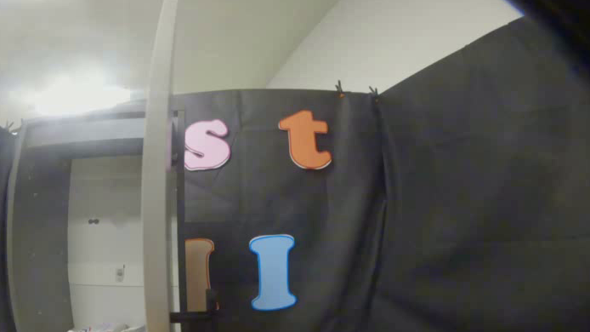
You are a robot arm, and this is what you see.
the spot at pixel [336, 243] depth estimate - 37 inches.
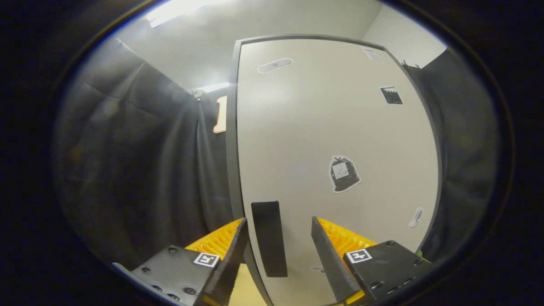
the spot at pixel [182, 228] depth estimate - 22 inches.
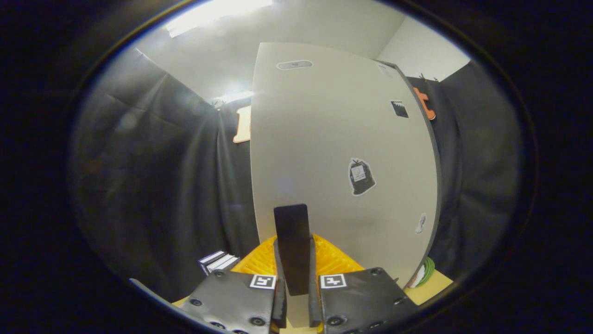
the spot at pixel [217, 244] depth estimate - 27 inches.
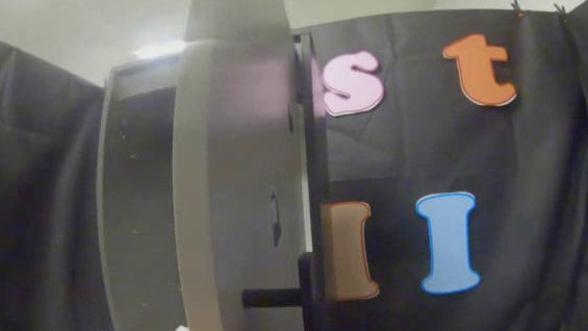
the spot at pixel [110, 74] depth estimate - 23 inches.
